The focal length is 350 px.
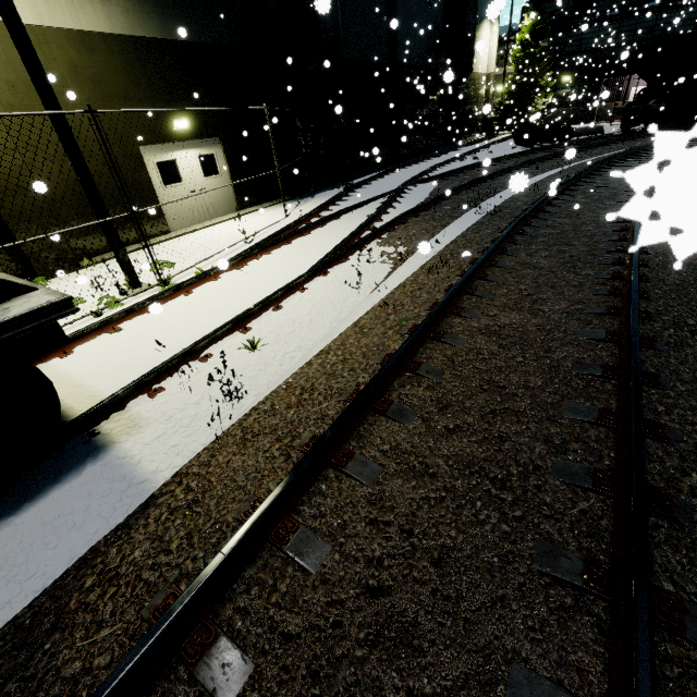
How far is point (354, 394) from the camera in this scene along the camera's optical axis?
3.51 meters

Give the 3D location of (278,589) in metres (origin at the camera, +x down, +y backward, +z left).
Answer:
(1.49, -2.16, 0.44)

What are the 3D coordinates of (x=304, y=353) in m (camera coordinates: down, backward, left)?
(0.06, -4.54, 0.57)

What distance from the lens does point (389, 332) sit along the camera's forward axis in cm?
461

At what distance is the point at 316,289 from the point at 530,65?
133ft

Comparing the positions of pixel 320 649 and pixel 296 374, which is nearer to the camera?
pixel 320 649

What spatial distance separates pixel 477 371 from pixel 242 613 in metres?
2.94

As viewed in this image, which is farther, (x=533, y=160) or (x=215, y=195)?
(x=533, y=160)

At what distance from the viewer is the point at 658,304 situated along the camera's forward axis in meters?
4.46

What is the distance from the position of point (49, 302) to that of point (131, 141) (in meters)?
9.96

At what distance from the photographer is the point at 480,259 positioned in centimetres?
584

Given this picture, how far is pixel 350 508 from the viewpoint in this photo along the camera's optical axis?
2566 millimetres

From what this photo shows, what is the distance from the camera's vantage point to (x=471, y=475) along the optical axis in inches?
106

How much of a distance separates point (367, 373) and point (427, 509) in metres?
1.67

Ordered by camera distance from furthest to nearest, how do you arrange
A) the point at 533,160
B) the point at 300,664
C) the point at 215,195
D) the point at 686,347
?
the point at 533,160 → the point at 215,195 → the point at 686,347 → the point at 300,664

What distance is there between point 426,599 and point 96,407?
346 centimetres

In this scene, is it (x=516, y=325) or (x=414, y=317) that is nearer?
(x=516, y=325)

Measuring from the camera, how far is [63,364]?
467cm

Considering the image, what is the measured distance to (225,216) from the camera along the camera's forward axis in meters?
12.9

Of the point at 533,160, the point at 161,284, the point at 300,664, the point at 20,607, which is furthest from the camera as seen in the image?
the point at 533,160

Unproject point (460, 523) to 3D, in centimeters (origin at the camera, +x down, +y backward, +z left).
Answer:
(120, -239, -77)

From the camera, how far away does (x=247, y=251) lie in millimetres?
7762

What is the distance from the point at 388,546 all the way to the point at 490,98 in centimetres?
4325
